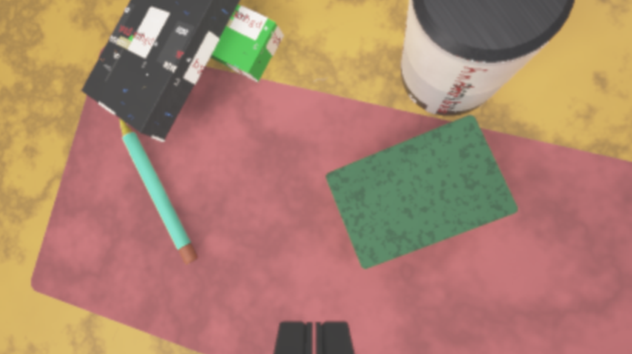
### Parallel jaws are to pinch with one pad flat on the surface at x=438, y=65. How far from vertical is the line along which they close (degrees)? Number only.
90

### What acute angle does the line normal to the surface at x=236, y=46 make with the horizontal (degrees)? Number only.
90

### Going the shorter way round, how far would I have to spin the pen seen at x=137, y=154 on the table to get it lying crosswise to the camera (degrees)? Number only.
59

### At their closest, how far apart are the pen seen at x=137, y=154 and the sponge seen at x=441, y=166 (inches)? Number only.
4.4

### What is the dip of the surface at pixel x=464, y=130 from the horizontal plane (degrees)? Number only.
0

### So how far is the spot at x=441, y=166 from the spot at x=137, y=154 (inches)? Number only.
8.6

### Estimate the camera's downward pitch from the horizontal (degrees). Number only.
80

